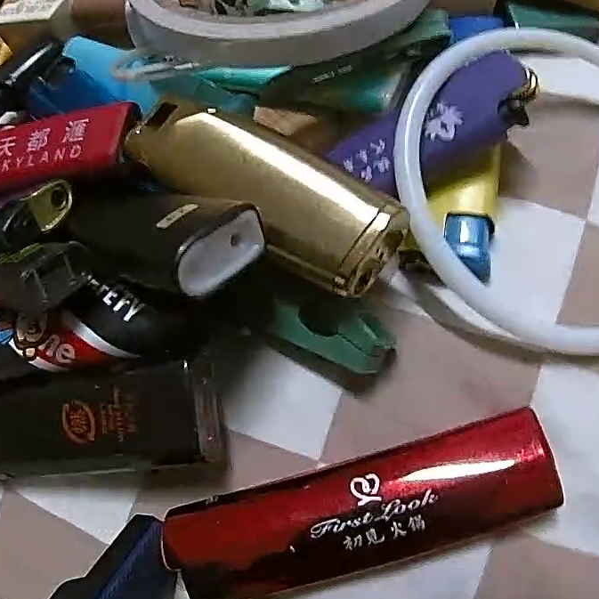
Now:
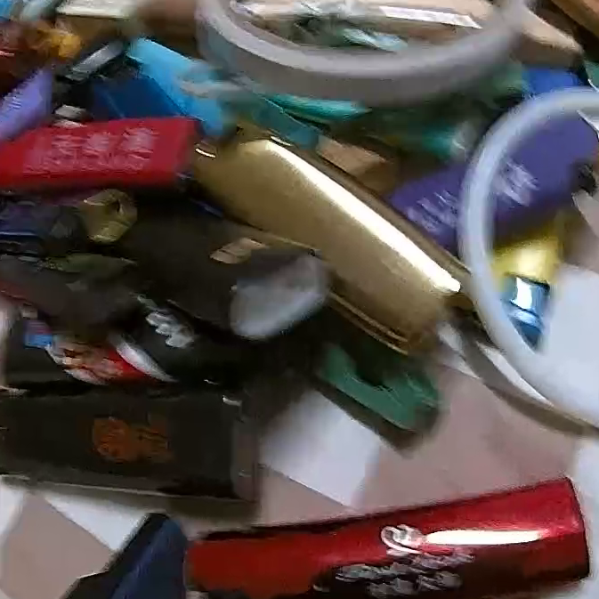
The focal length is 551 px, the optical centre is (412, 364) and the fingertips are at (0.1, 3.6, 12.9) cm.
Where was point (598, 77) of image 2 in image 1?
[522, 18]
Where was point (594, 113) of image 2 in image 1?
[520, 50]
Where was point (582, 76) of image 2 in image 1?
[506, 18]
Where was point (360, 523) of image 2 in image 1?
[328, 477]
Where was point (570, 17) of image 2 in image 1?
out of view
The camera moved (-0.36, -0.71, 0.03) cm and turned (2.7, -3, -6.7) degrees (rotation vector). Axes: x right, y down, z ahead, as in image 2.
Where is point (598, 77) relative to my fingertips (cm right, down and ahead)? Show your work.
In image 1: (522, 18)
Lens distortion: too large to triangulate
Depth by eye: about 14.0 cm
Right of the camera: about 5.5 cm
Down from the camera: about -8.4 cm
From the fingertips = (right, down, depth) - fingertips = (5.5, -8.4, 14.0) - (0.1, 3.6, 12.9) = (5.4, -12.0, 1.1) cm
Would closing now pinch that exact spot? no
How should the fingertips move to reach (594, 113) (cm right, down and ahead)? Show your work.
In image 1: (520, 50)
Lens distortion: too large to triangulate
Depth by eye: about 13.8 cm
Right of the camera: about 5.1 cm
Down from the camera: about -7.1 cm
From the fingertips = (right, down, depth) - fingertips = (5.1, -7.1, 13.8) - (0.1, 3.6, 12.9) = (5.0, -10.7, 0.9) cm
Would closing now pinch that exact spot? no
